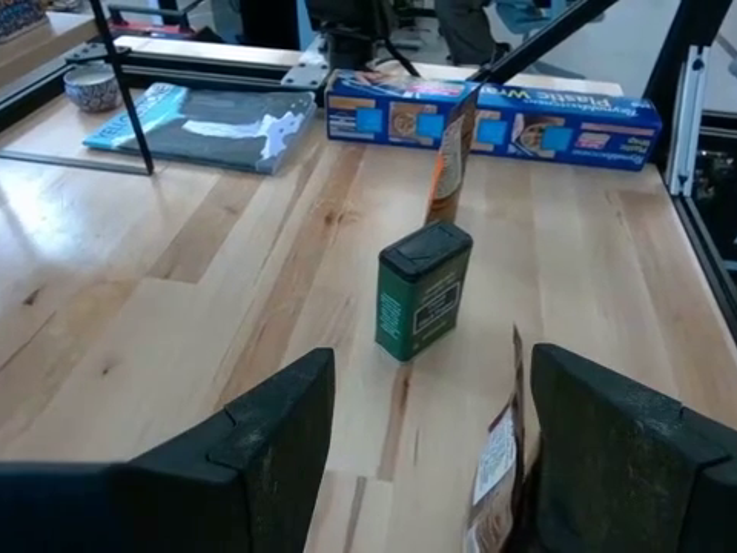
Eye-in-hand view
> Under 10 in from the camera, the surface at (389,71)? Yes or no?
no
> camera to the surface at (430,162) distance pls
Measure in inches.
21.1
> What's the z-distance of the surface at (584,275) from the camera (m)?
0.407
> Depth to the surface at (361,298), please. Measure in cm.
38.4
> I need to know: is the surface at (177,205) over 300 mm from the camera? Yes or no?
yes
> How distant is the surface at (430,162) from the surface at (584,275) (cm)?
21.0
